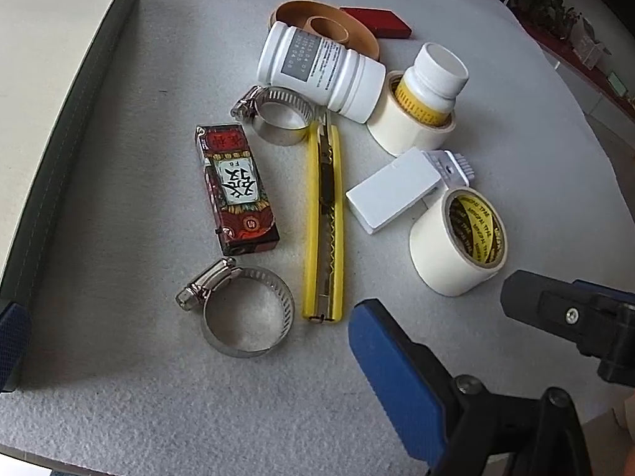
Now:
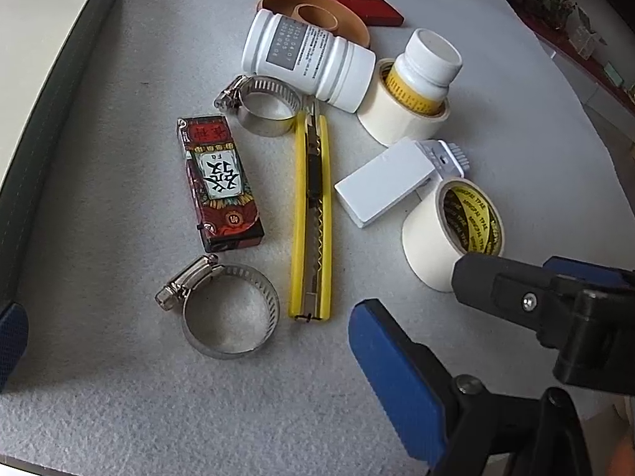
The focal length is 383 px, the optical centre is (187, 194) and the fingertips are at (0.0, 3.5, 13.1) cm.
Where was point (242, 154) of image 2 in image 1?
[258, 161]
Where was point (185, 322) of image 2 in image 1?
[205, 322]
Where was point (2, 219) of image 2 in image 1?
[29, 221]
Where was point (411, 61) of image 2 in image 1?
[420, 74]
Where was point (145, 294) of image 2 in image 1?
[166, 295]
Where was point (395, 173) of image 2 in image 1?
[403, 182]
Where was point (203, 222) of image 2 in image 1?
[222, 226]
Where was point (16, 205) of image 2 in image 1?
[42, 208]
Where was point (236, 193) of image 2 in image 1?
[253, 199]
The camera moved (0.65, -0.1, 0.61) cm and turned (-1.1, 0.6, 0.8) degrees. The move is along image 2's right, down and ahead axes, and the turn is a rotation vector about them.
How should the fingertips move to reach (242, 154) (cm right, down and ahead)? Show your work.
In image 1: (258, 161)
Lens distortion: small
Without the rotation = (258, 161) rotated by (1.1, -0.6, -0.8) degrees = (253, 153)
Shift in x = 253 − 242 = 11 px
Pixels from centre = 253 − 187 = 66 px
Depth = (focal length × move right − pixels from centre × move ahead) / shift = (383 × 0.65 − 66 × 0.61) / 11 = (248.95 − 40.26) / 11 = 208.69 / 11 = 19.0 cm
Right of the camera = (x − centre x) × depth / focal length = (242 − 187) × 19.0 / 383 = 2.7 cm
Down from the camera = (y − centre y) × depth / focal length = (154 − 194) × 19.0 / 383 = -2.0 cm
Offset = (right, down, depth) − fingertips = (2.7, -2.0, 19.0) − (0.0, 3.5, 13.1) = (2.7, -5.5, 5.9) cm
Between the fingers? no
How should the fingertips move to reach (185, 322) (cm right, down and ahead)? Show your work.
In image 1: (205, 322)
Lens distortion: small
Without the rotation = (205, 322) rotated by (1.1, -0.6, -0.8) degrees = (203, 314)
Shift in x = 203 − 185 = 18 px
Pixels from centre = 203 − 187 = 16 px
Depth = (focal length × move right − pixels from centre × move ahead) / shift = (383 × 0.65 − 16 × 0.61) / 18 = (248.95 − 9.76) / 18 = 239.19 / 18 = 13.3 cm
Right of the camera ≈ 0.0 cm
Down from the camera ≈ 4.6 cm
Offset = (right, down, depth) − fingertips = (0.0, 4.6, 13.3) − (0.0, 3.5, 13.1) = (0.0, 1.1, 0.2) cm
Between the fingers? maybe
